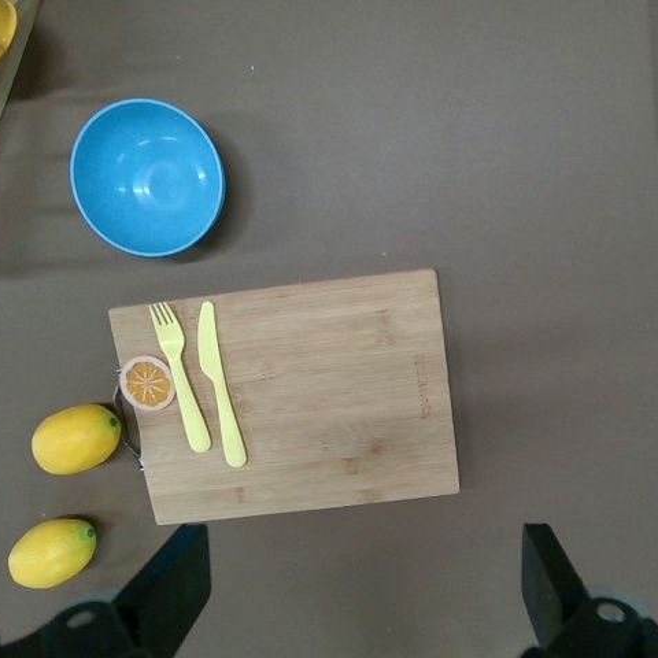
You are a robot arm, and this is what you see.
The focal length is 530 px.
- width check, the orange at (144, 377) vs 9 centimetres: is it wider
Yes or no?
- no
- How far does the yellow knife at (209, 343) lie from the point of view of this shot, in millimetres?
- 532 millimetres
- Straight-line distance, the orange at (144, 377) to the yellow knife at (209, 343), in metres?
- 0.076 metres
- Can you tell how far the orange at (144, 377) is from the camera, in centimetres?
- 53.7 centimetres
